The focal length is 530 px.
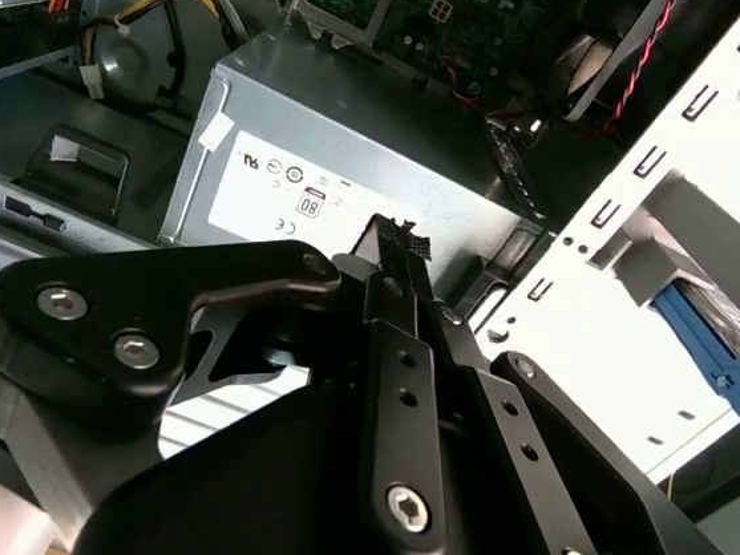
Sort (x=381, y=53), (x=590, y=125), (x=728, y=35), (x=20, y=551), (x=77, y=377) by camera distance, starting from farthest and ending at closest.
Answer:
(x=20, y=551)
(x=381, y=53)
(x=590, y=125)
(x=728, y=35)
(x=77, y=377)

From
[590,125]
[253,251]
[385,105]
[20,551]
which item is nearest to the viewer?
[253,251]

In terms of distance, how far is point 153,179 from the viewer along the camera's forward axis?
0.932ft

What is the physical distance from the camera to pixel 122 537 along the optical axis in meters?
0.053

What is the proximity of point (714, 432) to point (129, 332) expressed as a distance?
565 millimetres

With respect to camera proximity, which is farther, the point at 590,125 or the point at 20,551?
the point at 20,551

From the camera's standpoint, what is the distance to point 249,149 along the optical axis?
0.646 feet

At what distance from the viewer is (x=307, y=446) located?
0.247 feet

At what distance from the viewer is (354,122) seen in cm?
19.9

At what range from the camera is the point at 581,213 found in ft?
0.621

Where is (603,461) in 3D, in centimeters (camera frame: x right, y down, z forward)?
(4.3, 3.4, 9.6)

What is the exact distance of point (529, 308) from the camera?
0.701ft

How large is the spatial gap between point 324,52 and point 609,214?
0.163 metres

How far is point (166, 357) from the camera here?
0.072 m

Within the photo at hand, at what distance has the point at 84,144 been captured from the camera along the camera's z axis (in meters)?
0.203

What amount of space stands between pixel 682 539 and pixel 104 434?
0.292 feet

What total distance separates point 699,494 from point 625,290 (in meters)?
1.758

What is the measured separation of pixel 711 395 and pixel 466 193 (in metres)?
0.398

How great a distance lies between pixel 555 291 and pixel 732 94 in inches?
3.36

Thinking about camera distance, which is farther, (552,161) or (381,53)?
(381,53)

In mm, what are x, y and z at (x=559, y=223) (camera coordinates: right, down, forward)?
(78, -22, 217)

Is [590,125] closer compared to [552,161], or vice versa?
[590,125]

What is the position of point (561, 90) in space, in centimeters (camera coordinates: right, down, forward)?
(8.4, -8.2, 23.4)
